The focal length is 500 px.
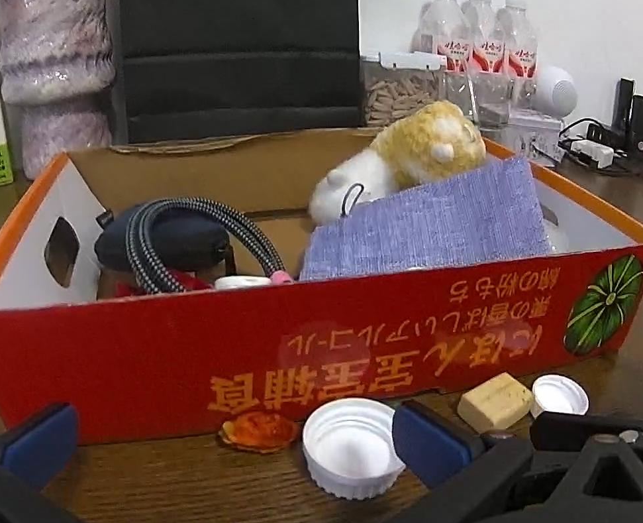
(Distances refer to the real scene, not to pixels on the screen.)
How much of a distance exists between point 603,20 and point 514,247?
2.403 ft

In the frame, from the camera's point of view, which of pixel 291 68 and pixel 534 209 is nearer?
pixel 534 209

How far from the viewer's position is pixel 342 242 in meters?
0.292

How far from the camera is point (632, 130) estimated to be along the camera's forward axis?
2.434 feet

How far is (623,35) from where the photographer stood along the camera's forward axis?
2.350 ft

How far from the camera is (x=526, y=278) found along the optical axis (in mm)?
197

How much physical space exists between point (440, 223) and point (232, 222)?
4.63 inches

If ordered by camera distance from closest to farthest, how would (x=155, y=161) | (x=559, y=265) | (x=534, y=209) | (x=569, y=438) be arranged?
(x=569, y=438)
(x=559, y=265)
(x=534, y=209)
(x=155, y=161)

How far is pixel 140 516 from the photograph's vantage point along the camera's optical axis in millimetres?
153

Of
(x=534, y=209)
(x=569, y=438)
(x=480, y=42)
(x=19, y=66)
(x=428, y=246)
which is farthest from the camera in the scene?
(x=480, y=42)

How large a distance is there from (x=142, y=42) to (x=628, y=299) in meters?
0.483

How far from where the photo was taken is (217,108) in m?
0.507

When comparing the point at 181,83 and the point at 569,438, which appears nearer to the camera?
the point at 569,438

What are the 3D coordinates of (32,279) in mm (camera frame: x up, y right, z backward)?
(-7, -130, -196)

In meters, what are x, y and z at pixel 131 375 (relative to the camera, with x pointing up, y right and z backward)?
(-0.041, -0.068, -0.165)

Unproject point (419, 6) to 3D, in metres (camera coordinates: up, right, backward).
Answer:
(0.355, 0.150, -0.622)

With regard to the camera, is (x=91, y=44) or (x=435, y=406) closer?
(x=435, y=406)

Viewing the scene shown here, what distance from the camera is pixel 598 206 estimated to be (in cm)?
27.1

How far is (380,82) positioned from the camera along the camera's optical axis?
1.792ft

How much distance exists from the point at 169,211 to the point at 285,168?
0.159 meters

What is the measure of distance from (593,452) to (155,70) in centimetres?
50.8

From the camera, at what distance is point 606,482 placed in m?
0.082

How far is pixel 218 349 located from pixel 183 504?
0.060 meters
